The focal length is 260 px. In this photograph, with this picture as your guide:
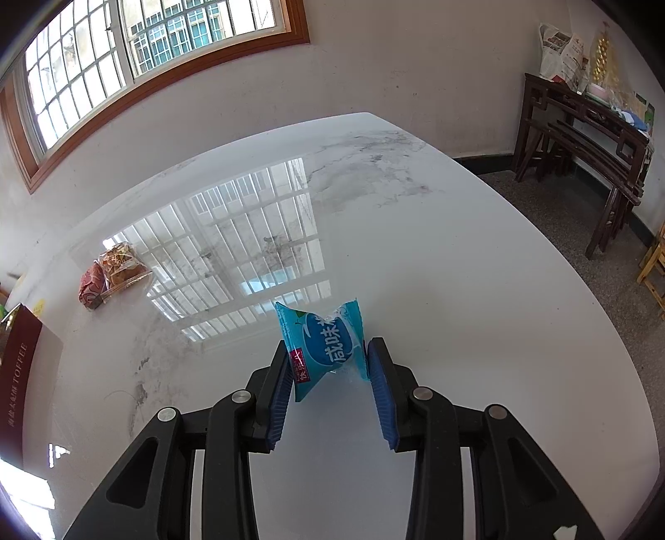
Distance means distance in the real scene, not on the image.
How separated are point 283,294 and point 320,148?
9.89 inches

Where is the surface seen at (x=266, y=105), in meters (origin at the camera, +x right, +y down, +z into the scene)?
(-0.262, -0.713, 0.828)

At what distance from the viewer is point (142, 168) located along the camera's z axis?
79.7 centimetres

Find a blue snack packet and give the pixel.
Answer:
(326, 344)

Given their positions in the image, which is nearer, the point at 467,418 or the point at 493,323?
the point at 467,418

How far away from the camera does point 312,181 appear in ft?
0.836

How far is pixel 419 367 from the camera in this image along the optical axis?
4.74 inches

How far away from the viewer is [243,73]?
27.47 inches

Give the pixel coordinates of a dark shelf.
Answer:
[572,108]

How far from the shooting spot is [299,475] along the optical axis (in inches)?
3.64

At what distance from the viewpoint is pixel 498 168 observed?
1.408 meters

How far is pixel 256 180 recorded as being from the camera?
27.8cm

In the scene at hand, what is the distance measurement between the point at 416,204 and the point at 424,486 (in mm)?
209

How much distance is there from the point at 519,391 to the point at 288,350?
0.399 feet

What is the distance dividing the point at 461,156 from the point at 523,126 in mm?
611

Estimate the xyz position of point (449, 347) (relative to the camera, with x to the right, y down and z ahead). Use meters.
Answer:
(0.064, 0.035, 0.124)

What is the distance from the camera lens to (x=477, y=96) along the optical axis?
995 millimetres

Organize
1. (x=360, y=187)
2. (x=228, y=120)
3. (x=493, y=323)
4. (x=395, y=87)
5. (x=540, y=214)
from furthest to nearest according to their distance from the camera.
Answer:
(x=540, y=214), (x=395, y=87), (x=228, y=120), (x=360, y=187), (x=493, y=323)

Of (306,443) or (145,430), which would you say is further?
(306,443)
